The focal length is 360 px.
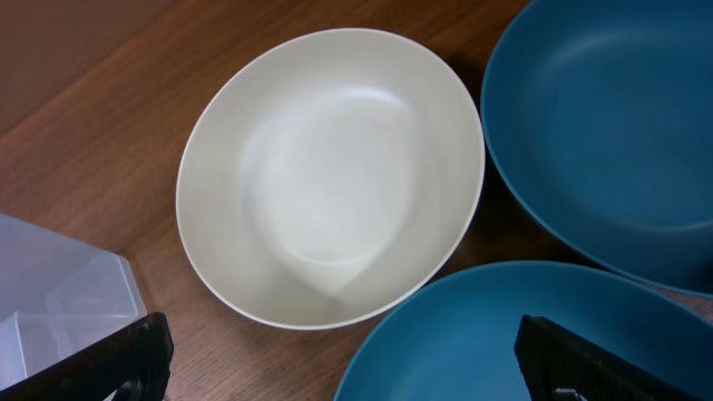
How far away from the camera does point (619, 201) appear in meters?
0.218

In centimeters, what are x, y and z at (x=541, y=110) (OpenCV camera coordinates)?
(12.9, -6.0, 24.6)

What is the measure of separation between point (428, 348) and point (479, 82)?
192 millimetres

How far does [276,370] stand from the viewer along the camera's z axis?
0.781 ft

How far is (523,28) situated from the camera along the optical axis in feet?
0.745

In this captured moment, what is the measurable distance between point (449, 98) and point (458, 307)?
0.422ft

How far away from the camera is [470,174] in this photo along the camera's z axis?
207mm

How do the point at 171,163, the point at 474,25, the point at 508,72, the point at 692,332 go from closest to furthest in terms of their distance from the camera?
the point at 692,332
the point at 508,72
the point at 474,25
the point at 171,163

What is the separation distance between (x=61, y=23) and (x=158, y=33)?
86 millimetres

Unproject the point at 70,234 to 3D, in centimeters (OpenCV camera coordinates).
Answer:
(-25.8, 3.2, 32.6)

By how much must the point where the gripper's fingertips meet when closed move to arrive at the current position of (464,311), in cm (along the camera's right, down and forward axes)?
(6.2, 2.7, 10.5)

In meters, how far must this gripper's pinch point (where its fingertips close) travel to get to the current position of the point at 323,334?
0.154

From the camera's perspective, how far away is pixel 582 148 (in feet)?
0.766

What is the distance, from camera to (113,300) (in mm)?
253

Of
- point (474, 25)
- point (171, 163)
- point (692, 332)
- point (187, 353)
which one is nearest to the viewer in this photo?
point (692, 332)

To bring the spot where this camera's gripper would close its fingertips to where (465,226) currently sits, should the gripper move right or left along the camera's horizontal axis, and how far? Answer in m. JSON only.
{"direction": "right", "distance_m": 0.058}

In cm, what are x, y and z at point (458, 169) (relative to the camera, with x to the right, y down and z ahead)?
(6.5, -1.8, 22.2)

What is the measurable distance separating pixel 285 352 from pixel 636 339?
0.653ft

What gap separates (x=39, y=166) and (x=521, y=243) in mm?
458

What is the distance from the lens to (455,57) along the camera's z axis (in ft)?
0.930

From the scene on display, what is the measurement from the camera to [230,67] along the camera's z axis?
34.4 cm

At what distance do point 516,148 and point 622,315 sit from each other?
0.107 metres

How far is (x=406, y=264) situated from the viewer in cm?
22.4

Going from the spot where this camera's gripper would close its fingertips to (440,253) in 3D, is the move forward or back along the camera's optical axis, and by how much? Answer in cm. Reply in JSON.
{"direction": "forward", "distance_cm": 10.4}

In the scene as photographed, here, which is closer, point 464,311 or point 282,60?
point 464,311

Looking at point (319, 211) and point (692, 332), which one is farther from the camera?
point (319, 211)

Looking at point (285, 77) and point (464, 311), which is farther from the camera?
point (285, 77)
